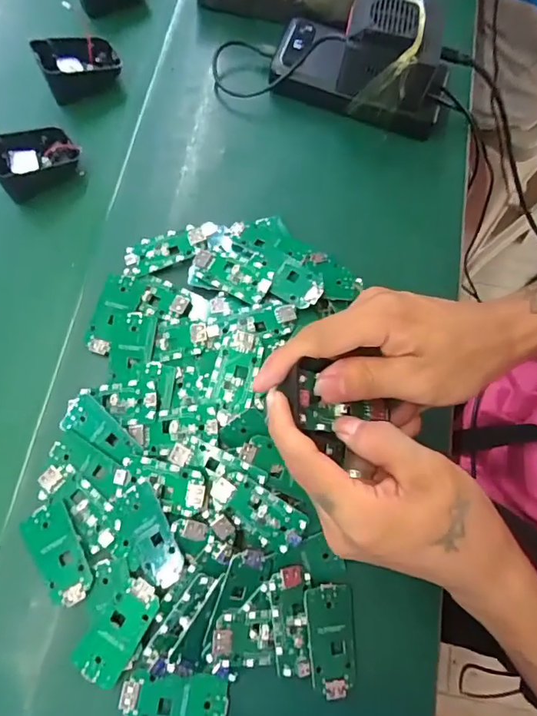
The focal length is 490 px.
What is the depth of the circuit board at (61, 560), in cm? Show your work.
Opposite edges: (38, 508), (79, 603)
Actual size ≈ 6.7 cm
Size in the image = √((79 − 38)² + (603 − 508)²) = 103 px
Depth = focal length × actual size ÷ size in the image = 490 × 6.7 ÷ 103 = 31.9 cm
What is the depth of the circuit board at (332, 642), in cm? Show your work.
Opposite edges: (326, 584), (335, 700)
Actual size ≈ 7.5 cm
Size in the image = √((335 − 326)² + (700 − 584)²) = 116 px
Depth = focal length × actual size ÷ size in the image = 490 × 7.5 ÷ 116 = 31.7 cm
